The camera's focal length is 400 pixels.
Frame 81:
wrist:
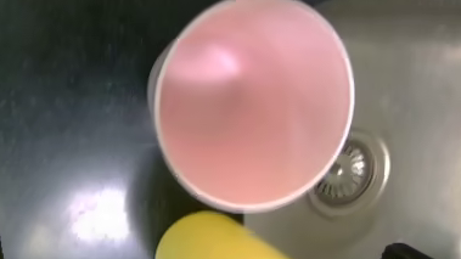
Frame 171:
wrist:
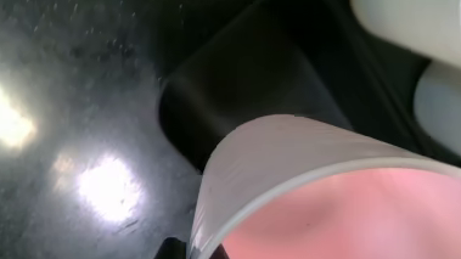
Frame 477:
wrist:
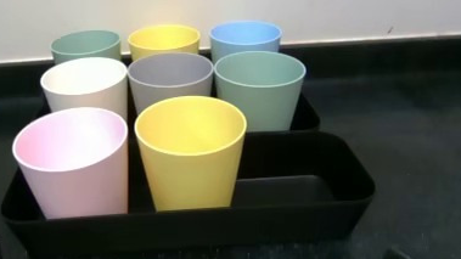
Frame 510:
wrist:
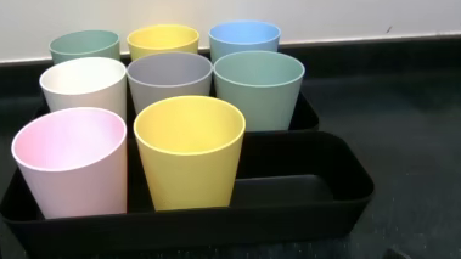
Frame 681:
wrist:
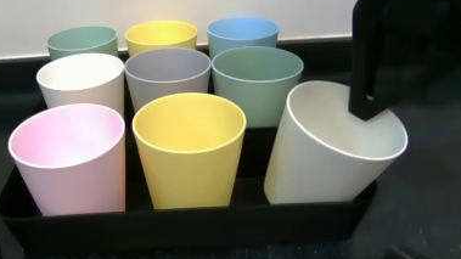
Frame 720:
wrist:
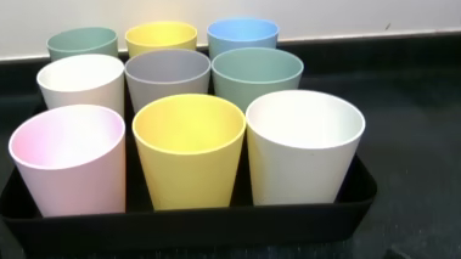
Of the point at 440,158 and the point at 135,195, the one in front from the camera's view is the point at 135,195.
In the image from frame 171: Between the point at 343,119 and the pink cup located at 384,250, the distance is 11.8 cm.
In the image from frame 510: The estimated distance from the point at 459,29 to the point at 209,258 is 47.9 cm.
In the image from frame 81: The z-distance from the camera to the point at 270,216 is 26.6 cm.
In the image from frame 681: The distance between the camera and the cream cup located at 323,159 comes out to 25.7 cm.
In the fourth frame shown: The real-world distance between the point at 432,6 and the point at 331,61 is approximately 13.8 cm.
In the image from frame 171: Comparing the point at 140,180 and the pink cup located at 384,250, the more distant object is the point at 140,180.
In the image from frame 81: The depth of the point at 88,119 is 21.0 cm.
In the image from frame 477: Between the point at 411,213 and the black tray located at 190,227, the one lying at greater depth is the point at 411,213.
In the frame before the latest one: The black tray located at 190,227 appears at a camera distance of 28.1 cm.
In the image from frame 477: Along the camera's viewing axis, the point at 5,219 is 25.4 cm out.
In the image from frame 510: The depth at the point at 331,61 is 55.4 cm.
